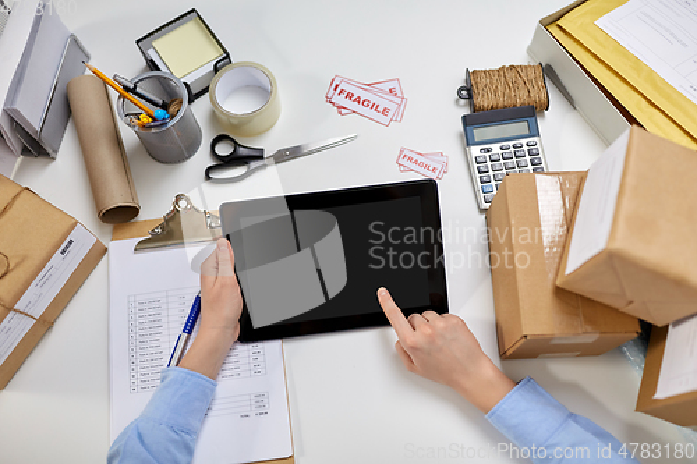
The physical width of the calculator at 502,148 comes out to 11.2 cm.
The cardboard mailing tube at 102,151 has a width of 4.9 cm.
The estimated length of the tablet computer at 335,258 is 23.2 cm.
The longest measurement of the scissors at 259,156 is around 18.8 cm.
